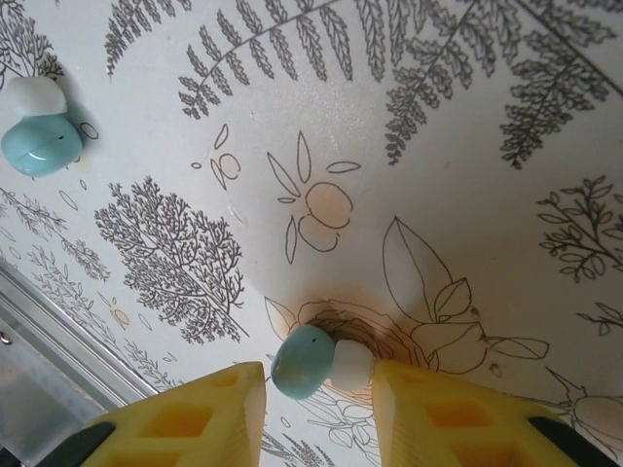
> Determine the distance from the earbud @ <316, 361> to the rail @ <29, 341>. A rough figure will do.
221 mm
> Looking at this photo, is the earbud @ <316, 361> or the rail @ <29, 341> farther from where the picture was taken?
The rail
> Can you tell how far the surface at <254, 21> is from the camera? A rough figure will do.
65 mm
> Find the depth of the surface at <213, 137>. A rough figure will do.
82 mm
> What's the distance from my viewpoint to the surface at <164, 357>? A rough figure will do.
153 mm
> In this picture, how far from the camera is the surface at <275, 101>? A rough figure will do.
71 mm
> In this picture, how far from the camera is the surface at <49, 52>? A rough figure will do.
92 mm
